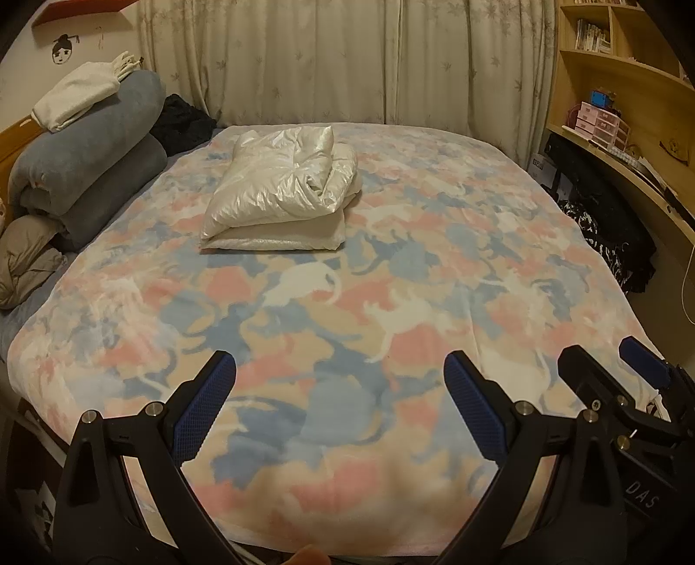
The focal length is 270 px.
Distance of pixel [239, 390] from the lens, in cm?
The camera is 34.0 cm from pixel [239, 390].

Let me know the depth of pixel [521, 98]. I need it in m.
1.162 m from the camera.

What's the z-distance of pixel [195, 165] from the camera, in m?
Approximately 1.014 m.

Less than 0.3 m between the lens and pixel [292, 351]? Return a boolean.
False

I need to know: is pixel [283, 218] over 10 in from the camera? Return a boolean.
True

